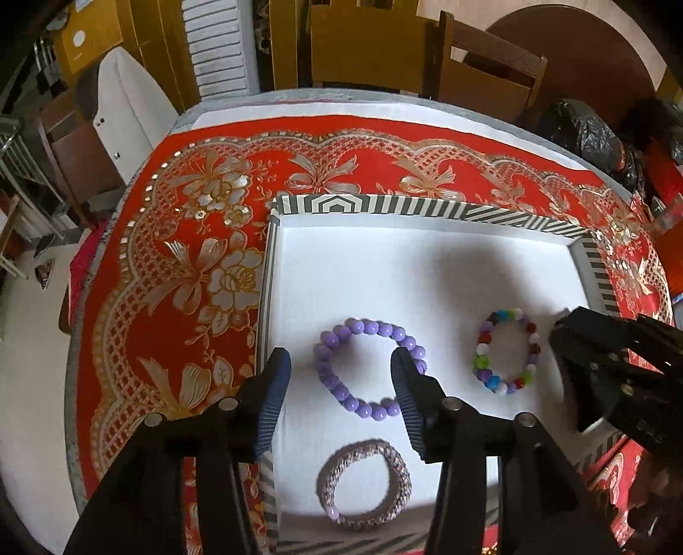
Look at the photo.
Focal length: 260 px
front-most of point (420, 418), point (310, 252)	Point (420, 418).
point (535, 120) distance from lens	545 mm.
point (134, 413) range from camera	132 mm.
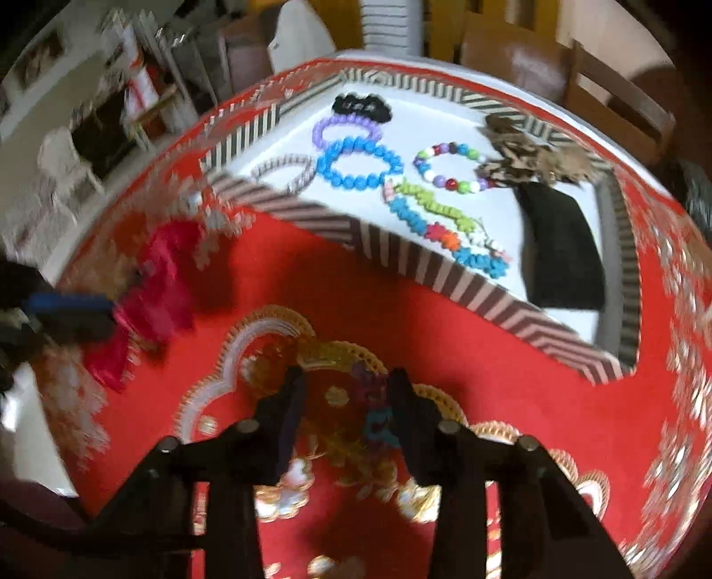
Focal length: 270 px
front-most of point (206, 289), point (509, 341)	Point (509, 341).
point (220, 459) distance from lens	62 mm.
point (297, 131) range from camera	237 mm.
